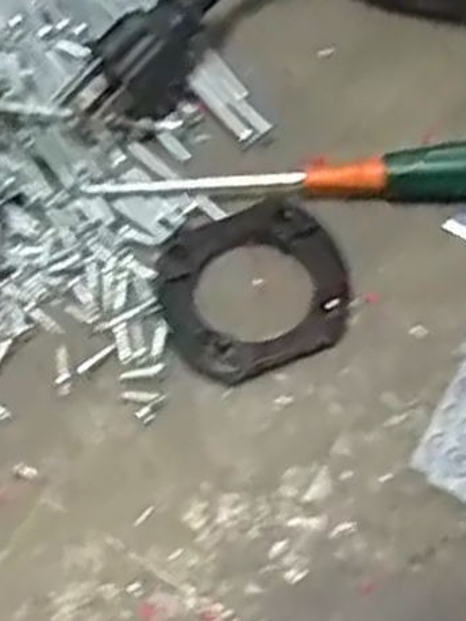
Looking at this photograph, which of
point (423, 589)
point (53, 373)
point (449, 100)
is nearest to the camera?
point (423, 589)

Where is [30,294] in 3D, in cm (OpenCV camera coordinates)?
(-6.3, -0.5, 31.8)

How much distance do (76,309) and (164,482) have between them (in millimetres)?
62

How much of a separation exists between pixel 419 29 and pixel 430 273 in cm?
9.5

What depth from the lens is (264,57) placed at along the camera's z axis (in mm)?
352

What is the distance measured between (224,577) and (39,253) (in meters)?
0.12

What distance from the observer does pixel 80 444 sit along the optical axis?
299 millimetres

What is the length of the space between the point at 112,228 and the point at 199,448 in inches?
3.07

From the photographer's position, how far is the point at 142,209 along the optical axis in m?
0.33

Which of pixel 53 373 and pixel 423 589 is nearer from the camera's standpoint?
pixel 423 589

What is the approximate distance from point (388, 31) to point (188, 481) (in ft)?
0.57

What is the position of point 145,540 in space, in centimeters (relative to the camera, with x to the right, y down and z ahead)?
(-2.5, 6.6, 28.7)

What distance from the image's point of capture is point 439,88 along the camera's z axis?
34.3 cm

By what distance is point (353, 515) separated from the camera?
0.938ft

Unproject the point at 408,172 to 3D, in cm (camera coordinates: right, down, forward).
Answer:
(5.6, -4.4, 31.7)

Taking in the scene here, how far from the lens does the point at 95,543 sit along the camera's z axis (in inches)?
11.31

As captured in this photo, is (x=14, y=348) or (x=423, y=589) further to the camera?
(x=14, y=348)

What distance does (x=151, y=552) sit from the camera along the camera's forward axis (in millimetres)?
286

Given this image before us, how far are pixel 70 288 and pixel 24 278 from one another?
0.01 m

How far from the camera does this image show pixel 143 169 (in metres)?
0.33

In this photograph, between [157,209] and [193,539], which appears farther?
[157,209]

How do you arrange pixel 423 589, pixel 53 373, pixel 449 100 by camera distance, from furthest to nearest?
pixel 449 100 > pixel 53 373 > pixel 423 589

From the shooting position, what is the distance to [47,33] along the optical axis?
0.34 m
